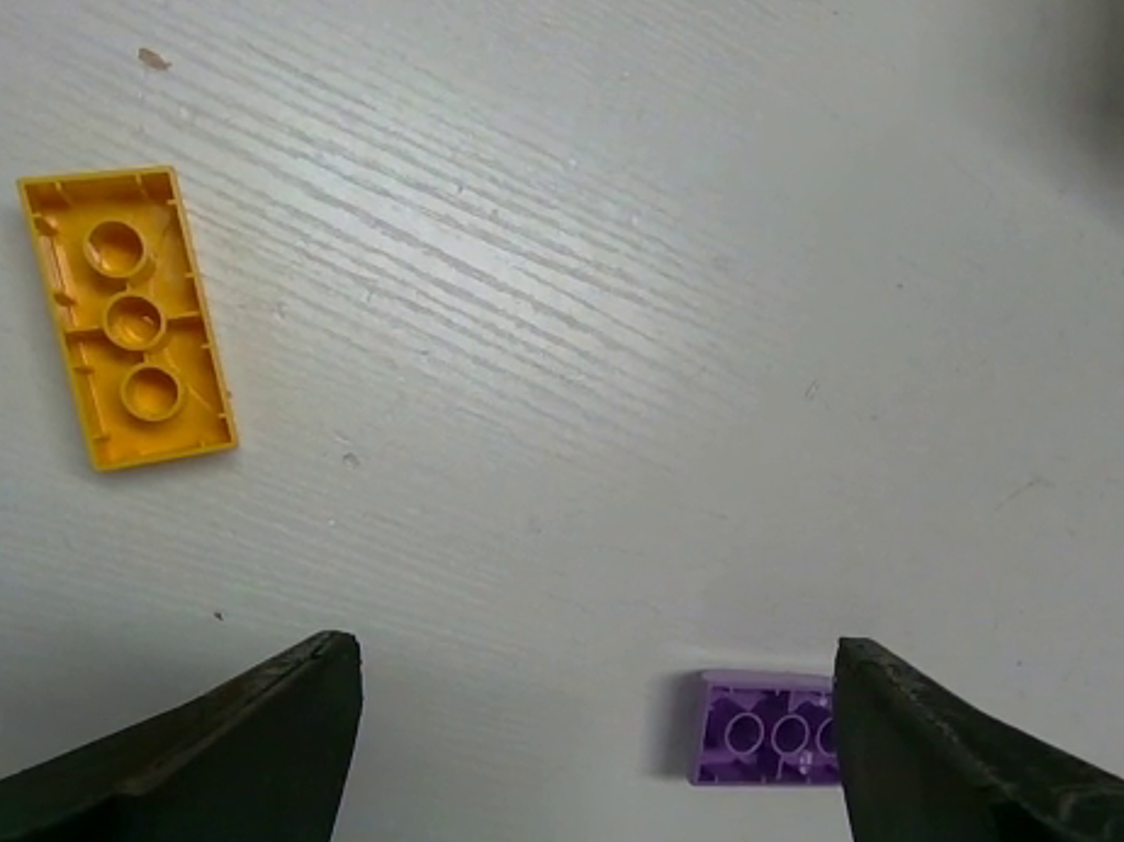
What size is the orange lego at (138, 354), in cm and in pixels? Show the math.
Real size ≈ 6.3 cm
Opposite edges: (95, 174), (164, 458)
Size in the image = √((164 − 95)² + (458 − 174)²) = 292 px
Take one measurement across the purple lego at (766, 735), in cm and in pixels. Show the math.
Real size ≈ 3.4 cm
Opposite edges: (766, 675), (766, 784)
Size in the image = 784 − 675 = 109 px
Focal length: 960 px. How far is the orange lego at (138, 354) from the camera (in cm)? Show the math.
Depth = focal length × real size / size in the image = 960 × 6.3 / 292 = 20.7 cm
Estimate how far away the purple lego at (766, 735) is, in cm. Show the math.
Depth = focal length × real size / size in the image = 960 × 3.4 / 109 = 29.9 cm
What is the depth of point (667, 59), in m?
0.273
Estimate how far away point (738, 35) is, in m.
0.279
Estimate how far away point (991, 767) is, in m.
0.091
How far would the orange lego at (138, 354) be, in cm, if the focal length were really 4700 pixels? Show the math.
Depth = focal length × real size / size in the image = 4700 × 6.3 / 292 = 101.4 cm
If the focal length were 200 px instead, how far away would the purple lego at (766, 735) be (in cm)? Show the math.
Depth = focal length × real size / size in the image = 200 × 3.4 / 109 = 6.2 cm
